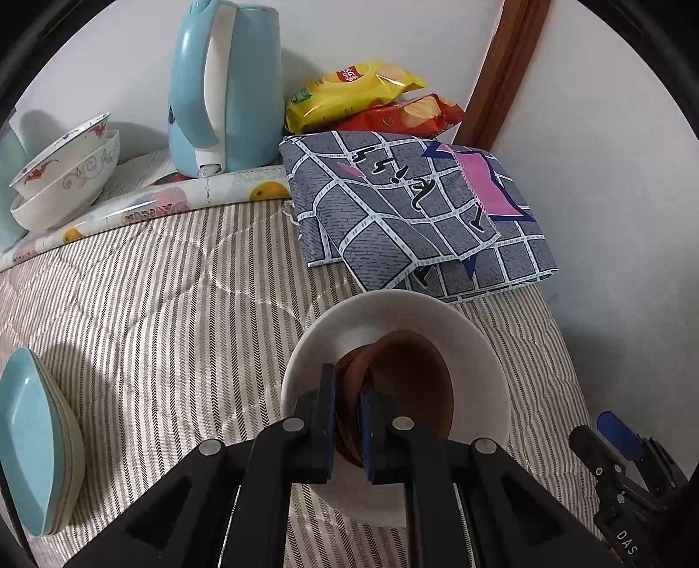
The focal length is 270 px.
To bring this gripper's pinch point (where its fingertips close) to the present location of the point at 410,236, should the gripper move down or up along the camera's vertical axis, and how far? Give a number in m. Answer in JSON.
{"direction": "up", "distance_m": 0.079}

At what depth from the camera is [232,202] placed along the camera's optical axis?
0.779 ft

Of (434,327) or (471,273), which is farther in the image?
(471,273)

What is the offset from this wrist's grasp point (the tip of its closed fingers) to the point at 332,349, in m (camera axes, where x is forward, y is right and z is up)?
(0.006, -0.006, 0.011)

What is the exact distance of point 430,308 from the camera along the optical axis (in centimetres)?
14.9

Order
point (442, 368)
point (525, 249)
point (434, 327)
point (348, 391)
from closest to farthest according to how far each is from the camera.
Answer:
point (348, 391), point (442, 368), point (434, 327), point (525, 249)

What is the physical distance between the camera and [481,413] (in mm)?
132

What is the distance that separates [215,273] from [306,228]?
83 mm

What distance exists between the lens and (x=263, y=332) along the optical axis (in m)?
0.18

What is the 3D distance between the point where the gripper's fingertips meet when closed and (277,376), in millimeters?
59

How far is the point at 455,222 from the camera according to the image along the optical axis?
229 mm

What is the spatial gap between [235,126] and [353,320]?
22.5cm

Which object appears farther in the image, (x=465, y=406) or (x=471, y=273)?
(x=471, y=273)

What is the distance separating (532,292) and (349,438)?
10.76 inches

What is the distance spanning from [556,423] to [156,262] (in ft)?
1.31

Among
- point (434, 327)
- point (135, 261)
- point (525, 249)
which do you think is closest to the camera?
point (434, 327)

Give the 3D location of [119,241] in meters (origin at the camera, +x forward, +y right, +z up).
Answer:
(0.199, -0.234, 0.064)

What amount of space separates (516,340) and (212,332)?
0.26 metres

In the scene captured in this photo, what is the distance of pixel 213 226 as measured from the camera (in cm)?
22.5

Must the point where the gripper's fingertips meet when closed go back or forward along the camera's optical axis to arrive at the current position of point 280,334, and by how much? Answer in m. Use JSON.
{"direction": "forward", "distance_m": 0.054}

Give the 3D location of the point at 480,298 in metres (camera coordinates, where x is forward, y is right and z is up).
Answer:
(0.234, 0.129, 0.005)

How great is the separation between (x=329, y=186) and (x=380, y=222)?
0.05 meters

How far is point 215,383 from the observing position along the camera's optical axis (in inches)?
6.18

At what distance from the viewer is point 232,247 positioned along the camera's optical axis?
0.22m

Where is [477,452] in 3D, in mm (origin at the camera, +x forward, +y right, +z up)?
(62, 38, -43)

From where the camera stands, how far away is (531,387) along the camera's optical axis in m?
0.19

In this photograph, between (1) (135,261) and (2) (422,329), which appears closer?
(2) (422,329)
